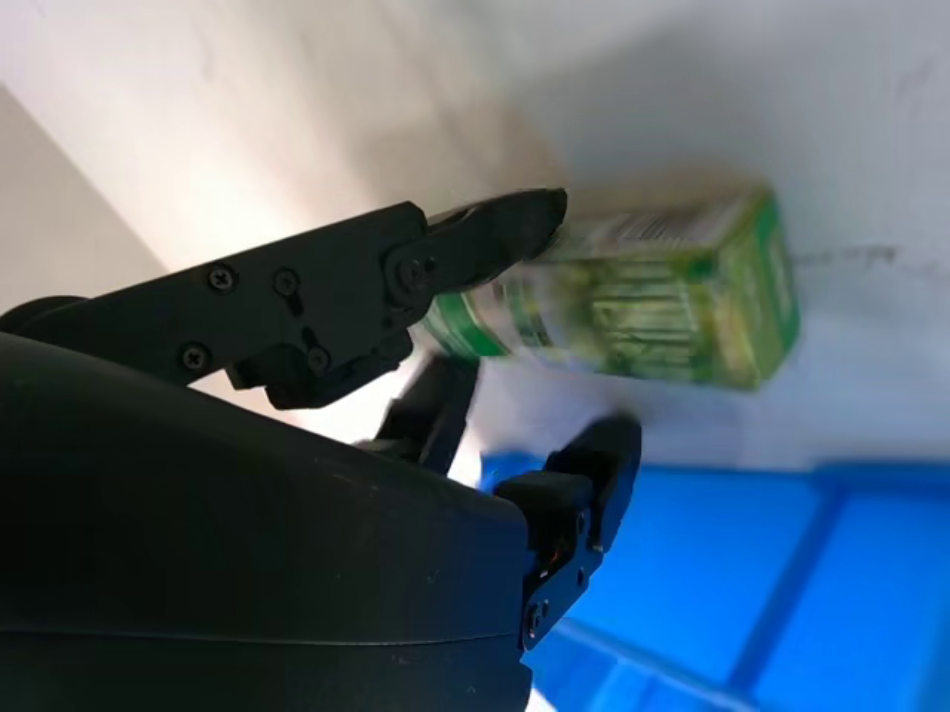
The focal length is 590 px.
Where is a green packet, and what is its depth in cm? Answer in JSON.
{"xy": [677, 292], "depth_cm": 11.4}
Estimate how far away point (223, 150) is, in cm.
28.1
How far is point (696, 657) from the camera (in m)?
0.140
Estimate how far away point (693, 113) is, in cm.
12.4
